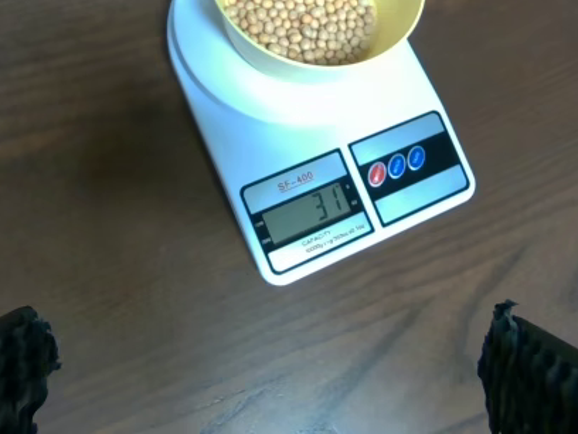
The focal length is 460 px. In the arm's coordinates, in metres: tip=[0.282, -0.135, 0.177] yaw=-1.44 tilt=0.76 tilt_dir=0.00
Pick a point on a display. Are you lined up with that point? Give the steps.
Display: at (322, 206)
Going straight down, the gripper lands at: (230, 327)
Offset right in the image ≈ 0.052 m
Offset up in the image ≈ 0.070 m
Image right, in the arm's axes = (cos(yaw), sin(yaw)) = (cos(-1.44), sin(-1.44)) = (0.130, -0.991)
Image up, in the arm's axes = (-sin(yaw), cos(yaw)) = (0.991, 0.130)
Move = offset right × image right + offset up × image up = 0.052 × (0.130, -0.991) + 0.070 × (0.991, 0.130) = (0.076, -0.042) m
New position = tip + move = (0.282, -0.135) + (0.076, -0.042) = (0.358, -0.177) m
Length of the move = √(0.076² + (-0.042)²) = 0.087 m
Lined up (within 0.02 m)? 0.087 ≥ 0.02, so no
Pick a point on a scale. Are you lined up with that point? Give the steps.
Scale: at (339, 156)
Going straight down, the gripper lands at: (230, 327)
Offset right in the image ≈ 0.062 m
Offset up in the image ≈ 0.101 m
Image right, in the arm's axes = (cos(yaw), sin(yaw)) = (cos(-1.44), sin(-1.44)) = (0.130, -0.991)
Image up, in the arm's axes = (-sin(yaw), cos(yaw)) = (0.991, 0.130)
Move = offset right × image right + offset up × image up = 0.062 × (0.130, -0.991) + 0.101 × (0.991, 0.130) = (0.108, -0.048) m
New position = tip + move = (0.282, -0.135) + (0.108, -0.048) = (0.390, -0.183) m
Length of the move = √(0.108² + (-0.048)²) = 0.118 m
Lined up (within 0.02 m)? 0.118 ≥ 0.02, so no
